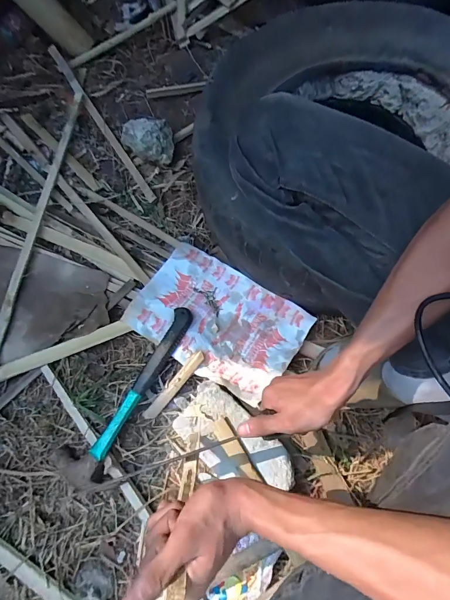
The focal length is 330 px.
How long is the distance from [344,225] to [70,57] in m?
0.956

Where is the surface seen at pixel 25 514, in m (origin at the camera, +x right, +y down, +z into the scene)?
(-0.316, 0.341, 0.526)

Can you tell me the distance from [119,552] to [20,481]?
7.91 inches

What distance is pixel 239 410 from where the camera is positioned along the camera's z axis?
0.523 metres

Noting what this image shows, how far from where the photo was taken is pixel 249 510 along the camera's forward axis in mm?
297

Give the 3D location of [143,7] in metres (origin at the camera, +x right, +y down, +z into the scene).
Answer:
(-0.227, -0.818, 0.930)

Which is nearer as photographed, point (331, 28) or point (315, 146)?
point (315, 146)

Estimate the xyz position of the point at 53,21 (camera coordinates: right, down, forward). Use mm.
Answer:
(-437, -709, 846)

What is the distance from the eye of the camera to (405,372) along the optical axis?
445 mm

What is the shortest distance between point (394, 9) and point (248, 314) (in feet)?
2.068

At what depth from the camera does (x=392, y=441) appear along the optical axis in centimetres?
53.1

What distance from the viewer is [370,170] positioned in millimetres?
344

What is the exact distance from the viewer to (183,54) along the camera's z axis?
2.810ft

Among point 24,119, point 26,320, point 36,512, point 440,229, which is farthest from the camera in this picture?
point 24,119

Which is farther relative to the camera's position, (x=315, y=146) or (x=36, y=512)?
(x=36, y=512)

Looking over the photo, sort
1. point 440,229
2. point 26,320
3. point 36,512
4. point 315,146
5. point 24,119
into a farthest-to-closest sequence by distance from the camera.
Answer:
point 24,119, point 26,320, point 36,512, point 315,146, point 440,229

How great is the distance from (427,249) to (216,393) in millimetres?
362

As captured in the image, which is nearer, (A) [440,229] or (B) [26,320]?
(A) [440,229]

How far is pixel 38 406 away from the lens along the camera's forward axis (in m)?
0.599

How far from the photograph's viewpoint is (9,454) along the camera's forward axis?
565mm

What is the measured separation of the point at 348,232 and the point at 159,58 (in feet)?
2.682

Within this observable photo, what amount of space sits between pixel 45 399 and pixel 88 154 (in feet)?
1.777

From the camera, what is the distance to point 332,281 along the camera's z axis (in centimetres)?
42.1
